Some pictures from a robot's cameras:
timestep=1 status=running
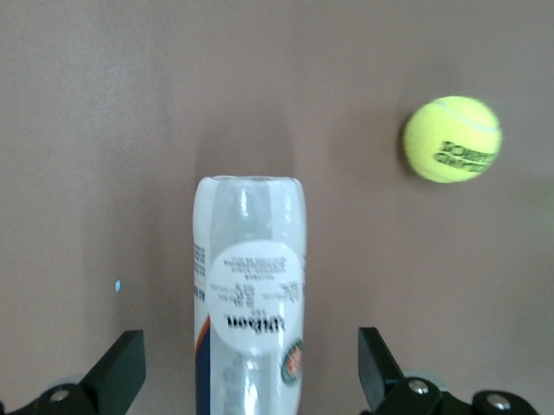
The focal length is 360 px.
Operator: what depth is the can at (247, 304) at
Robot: 216mm
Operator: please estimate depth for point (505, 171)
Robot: 356mm
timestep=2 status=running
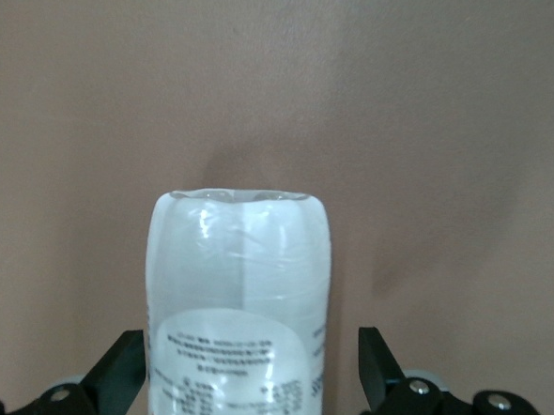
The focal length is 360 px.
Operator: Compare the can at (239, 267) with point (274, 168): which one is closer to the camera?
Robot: the can at (239, 267)
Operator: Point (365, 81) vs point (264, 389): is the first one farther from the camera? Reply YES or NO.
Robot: YES
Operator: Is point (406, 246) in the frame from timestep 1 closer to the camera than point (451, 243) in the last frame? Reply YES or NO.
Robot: NO
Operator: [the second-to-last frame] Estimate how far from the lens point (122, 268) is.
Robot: 258mm
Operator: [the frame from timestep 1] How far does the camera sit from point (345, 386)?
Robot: 330mm
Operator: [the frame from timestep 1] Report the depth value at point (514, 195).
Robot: 364mm
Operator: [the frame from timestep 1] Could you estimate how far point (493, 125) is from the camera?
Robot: 269mm
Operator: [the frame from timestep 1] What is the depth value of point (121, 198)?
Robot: 252mm
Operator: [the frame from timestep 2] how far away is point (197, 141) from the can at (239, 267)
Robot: 89mm
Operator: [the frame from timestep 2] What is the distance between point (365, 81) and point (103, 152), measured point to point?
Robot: 144mm
